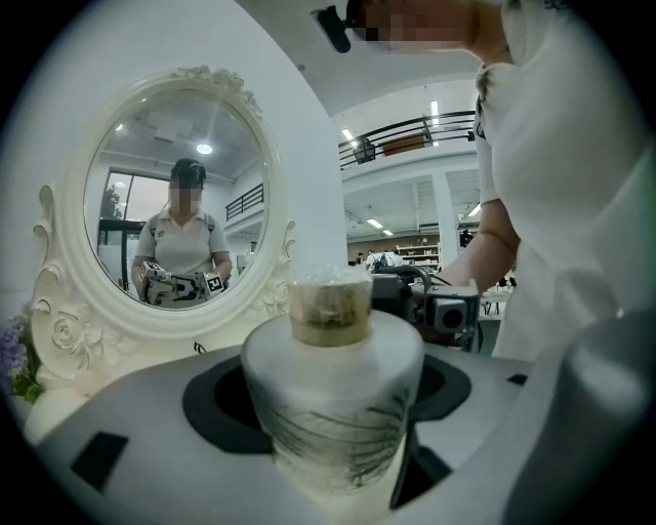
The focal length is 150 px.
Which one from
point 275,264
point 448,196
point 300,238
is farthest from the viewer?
point 448,196

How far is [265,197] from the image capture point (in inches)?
17.37

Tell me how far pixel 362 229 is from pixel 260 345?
4.676 meters

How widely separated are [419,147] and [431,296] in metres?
3.430

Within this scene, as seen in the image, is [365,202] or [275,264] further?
[365,202]

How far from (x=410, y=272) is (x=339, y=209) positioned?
800 millimetres

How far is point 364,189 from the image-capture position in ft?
8.697

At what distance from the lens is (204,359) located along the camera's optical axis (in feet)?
0.203

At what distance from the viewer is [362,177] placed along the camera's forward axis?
2.616m

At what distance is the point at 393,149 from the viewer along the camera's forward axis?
250.4 centimetres

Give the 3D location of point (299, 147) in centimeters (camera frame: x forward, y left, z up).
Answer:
(55.0, 12.0, 47.9)

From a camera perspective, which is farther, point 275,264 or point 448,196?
point 448,196

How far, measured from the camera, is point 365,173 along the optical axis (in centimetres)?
255.6

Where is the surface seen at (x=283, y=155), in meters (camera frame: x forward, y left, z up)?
(0.460, 0.157, 0.369)

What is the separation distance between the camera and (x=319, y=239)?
25.76 inches

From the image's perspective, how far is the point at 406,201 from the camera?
3.335 metres

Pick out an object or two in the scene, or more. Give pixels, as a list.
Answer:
- ornate oval mirror (173, 194)
- clear cap (330, 298)

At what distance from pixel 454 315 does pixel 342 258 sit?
770mm
